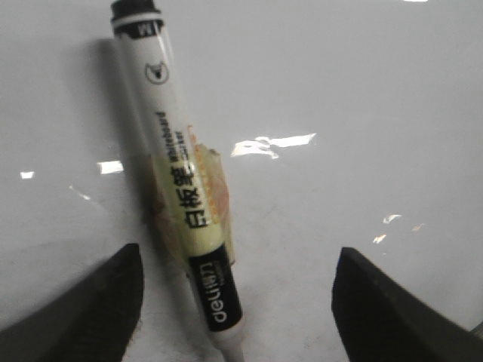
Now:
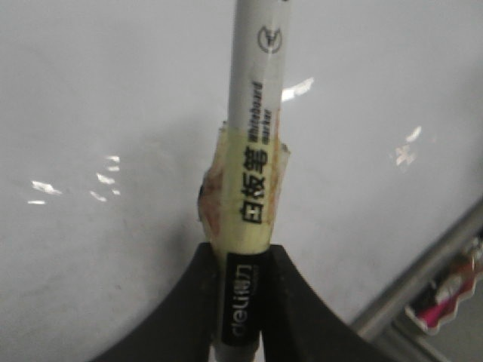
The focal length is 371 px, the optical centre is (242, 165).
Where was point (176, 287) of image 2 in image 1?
on the gripper
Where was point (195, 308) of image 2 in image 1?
on the gripper
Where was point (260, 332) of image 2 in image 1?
on the gripper
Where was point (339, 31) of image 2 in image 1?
[394, 112]
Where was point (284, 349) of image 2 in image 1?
on the gripper
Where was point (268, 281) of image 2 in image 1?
on the gripper
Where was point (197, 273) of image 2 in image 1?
on the gripper
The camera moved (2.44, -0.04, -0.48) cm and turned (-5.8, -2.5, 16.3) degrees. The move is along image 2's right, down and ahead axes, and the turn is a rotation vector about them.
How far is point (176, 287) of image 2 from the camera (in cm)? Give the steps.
Match in image 1: it moves with the camera, so can't triangulate
Depth ≈ 8.7 cm
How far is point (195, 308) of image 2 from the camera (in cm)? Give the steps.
Match in image 1: it moves with the camera, so can't triangulate
Depth ≈ 7.8 cm
